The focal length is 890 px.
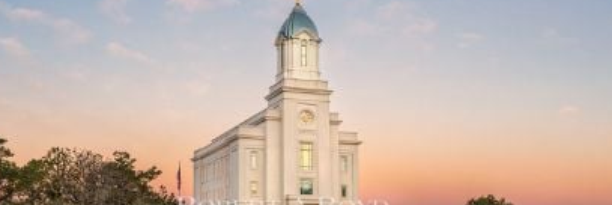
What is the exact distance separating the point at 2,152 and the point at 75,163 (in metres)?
3.33

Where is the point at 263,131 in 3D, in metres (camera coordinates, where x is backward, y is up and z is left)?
(-78.29, -2.58, 3.70)

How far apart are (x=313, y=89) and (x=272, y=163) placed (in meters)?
7.41

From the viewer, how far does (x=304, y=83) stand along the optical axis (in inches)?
3107

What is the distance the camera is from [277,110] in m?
78.6

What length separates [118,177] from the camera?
39710mm

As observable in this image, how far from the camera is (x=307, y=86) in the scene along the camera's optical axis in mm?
78668

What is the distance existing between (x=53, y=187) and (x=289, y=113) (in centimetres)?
3950

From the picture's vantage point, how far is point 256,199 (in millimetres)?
77597

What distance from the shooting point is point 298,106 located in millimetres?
78258

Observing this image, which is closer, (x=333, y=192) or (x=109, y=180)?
(x=109, y=180)

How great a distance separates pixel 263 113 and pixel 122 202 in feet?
130

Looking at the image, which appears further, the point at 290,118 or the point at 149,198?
the point at 290,118

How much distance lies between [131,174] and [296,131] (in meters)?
38.0

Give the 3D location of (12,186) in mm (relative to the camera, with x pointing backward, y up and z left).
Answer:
(-38193, -3605, 12667)

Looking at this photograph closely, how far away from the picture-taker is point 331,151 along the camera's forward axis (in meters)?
79.2

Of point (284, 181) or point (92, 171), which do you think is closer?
point (92, 171)

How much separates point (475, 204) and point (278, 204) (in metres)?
50.0

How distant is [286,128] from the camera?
3038 inches

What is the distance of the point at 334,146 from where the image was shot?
79.6m

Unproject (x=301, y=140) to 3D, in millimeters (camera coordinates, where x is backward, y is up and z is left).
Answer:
(-78114, -3360, 399)
